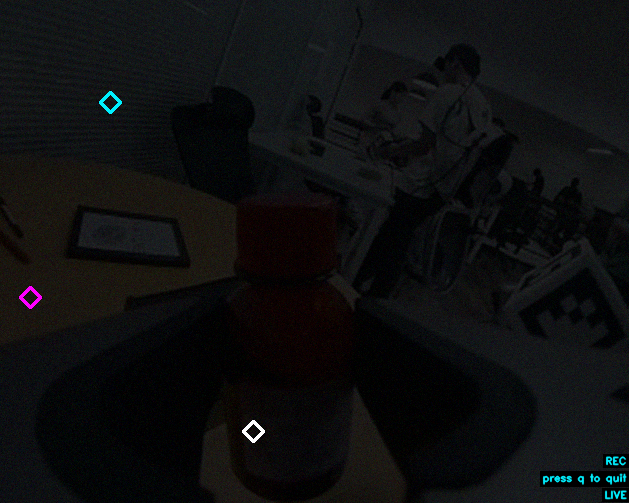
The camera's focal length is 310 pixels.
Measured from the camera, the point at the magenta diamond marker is 0.322 meters away.
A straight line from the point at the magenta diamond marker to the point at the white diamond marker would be 0.403 meters long.
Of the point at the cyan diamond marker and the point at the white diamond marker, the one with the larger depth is the point at the cyan diamond marker.
